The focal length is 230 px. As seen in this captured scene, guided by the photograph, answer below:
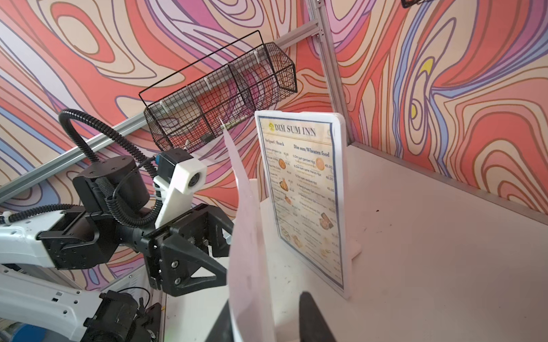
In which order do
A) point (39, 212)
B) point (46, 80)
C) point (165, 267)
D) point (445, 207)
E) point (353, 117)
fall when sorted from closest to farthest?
point (165, 267)
point (39, 212)
point (445, 207)
point (46, 80)
point (353, 117)

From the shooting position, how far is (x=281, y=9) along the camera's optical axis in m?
0.66

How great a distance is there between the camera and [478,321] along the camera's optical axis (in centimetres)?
31.9

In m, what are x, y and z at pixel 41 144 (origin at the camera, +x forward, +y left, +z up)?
(0.555, 0.577, 0.061)

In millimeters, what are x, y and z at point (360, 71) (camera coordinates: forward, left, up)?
(670, -251, 270)

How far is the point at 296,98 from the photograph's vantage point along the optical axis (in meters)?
0.76

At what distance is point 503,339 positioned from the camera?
0.30 meters

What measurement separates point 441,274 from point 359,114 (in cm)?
50.6

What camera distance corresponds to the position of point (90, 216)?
0.30 metres

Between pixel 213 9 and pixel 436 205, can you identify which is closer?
pixel 436 205

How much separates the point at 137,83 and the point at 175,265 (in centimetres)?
52.2

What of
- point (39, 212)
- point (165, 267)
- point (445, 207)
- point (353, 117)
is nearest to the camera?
point (165, 267)

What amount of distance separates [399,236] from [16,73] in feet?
2.93

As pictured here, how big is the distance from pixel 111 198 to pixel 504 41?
1.990 feet

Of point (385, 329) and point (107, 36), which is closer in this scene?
point (385, 329)

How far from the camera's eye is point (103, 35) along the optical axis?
0.53 metres

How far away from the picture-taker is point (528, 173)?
0.42 m

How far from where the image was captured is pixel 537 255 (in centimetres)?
35.4

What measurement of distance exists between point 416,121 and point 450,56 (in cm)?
16.0

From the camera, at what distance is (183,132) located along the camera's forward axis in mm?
630

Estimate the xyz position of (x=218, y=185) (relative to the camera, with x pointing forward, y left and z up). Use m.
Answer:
(0.759, 0.187, -0.046)

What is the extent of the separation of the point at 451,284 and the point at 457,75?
0.36 meters

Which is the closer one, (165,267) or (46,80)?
(165,267)
